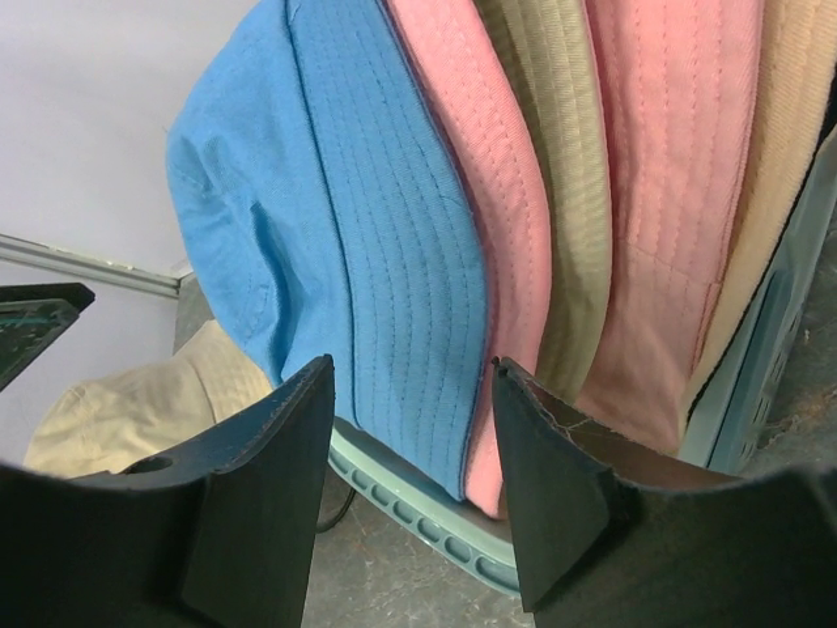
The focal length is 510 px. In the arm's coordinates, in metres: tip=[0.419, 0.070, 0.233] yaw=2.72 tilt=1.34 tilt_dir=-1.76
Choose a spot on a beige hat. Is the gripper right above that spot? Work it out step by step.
Beige hat: at (111, 421)
Going straight down, the gripper lands at: (456, 384)
Error right in the picture ≈ -0.278 m
Error up in the picture ≈ 0.013 m, ignoring height (the point only appears below the landing spot because of the viewpoint)
Picture right, in the arm's axes = (cos(yaw), sin(yaw)) = (cos(2.72), sin(2.72)) = (-0.912, 0.409)
Picture up, in the arm's axes = (-sin(yaw), cos(yaw)) = (-0.409, -0.912)
Move = error right · picture right + error up · picture up = -0.278 · (-0.912, 0.409) + 0.013 · (-0.409, -0.912) = (0.248, -0.126) m
Goal = tip + move = (0.419, 0.070) + (0.248, -0.126) = (0.667, -0.056) m
Distance to move = √(0.248² + (-0.126)²) = 0.278 m
Lined up (within 0.02 m)? 0.278 ≥ 0.02, so no
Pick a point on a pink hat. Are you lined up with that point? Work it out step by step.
Pink hat: at (442, 32)
Going straight down, the gripper lands at: (456, 384)
Error right in the picture ≈ 0.041 m, ignoring height (the point only appears left of the landing spot because of the viewpoint)
Error up in the picture ≈ 0.075 m
Picture right, in the arm's axes = (cos(yaw), sin(yaw)) = (cos(2.72), sin(2.72)) = (-0.912, 0.409)
Picture up, in the arm's axes = (-sin(yaw), cos(yaw)) = (-0.409, -0.912)
Move = error right · picture right + error up · picture up = 0.041 · (-0.912, 0.409) + 0.075 · (-0.409, -0.912) = (-0.068, -0.052) m
Goal = tip + move = (0.419, 0.070) + (-0.068, -0.052) = (0.351, 0.018) m
Distance to move = √((-0.068)² + (-0.052)²) = 0.086 m
Lined up (within 0.02 m)? 0.086 ≥ 0.02, so no
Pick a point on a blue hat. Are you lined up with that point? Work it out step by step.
Blue hat: at (327, 223)
Going straight down, the gripper lands at: (456, 384)
Error right in the picture ≈ -0.027 m
Error up in the picture ≈ 0.056 m
Picture right, in the arm's axes = (cos(yaw), sin(yaw)) = (cos(2.72), sin(2.72)) = (-0.912, 0.409)
Picture up, in the arm's axes = (-sin(yaw), cos(yaw)) = (-0.409, -0.912)
Move = error right · picture right + error up · picture up = -0.027 · (-0.912, 0.409) + 0.056 · (-0.409, -0.912) = (0.002, -0.062) m
Goal = tip + move = (0.419, 0.070) + (0.002, -0.062) = (0.421, 0.008) m
Distance to move = √(0.002² + (-0.062)²) = 0.062 m
Lined up (within 0.02 m)? 0.062 ≥ 0.02, so no
